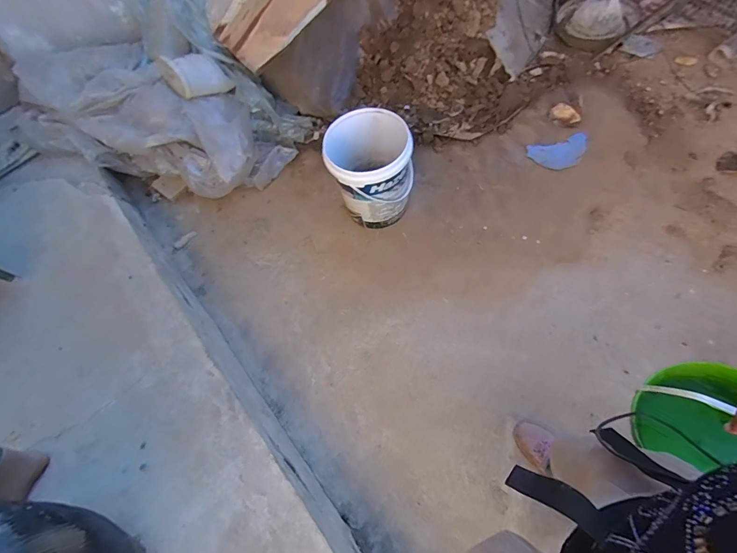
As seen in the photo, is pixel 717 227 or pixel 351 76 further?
pixel 351 76

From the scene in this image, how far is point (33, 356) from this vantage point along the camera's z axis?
129.2cm

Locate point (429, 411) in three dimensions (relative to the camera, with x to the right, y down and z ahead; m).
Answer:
(0.204, 0.448, 1.244)

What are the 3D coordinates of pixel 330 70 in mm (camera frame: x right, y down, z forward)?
(-183, -979, 1789)

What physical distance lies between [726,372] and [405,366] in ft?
2.707

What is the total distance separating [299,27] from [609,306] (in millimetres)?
1515

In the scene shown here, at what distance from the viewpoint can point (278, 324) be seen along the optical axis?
1.458 metres

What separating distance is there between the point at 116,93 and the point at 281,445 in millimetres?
1621

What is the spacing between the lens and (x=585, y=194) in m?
1.540

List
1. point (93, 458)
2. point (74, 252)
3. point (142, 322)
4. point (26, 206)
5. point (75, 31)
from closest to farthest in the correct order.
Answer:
1. point (93, 458)
2. point (142, 322)
3. point (74, 252)
4. point (26, 206)
5. point (75, 31)

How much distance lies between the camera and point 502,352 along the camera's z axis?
51.35 inches

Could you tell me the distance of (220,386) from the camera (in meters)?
1.117

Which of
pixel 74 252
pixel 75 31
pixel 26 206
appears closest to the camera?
pixel 74 252

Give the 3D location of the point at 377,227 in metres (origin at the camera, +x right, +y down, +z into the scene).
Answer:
(0.040, -0.205, 1.575)

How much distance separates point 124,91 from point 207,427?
4.901 ft

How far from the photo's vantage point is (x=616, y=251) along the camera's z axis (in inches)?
55.50

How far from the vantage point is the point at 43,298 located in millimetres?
1366

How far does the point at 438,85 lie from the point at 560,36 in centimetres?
70.4

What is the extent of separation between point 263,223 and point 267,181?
8.81 inches

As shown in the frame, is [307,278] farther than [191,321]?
Yes

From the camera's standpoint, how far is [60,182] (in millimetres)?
1596

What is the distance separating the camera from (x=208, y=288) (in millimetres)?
1550
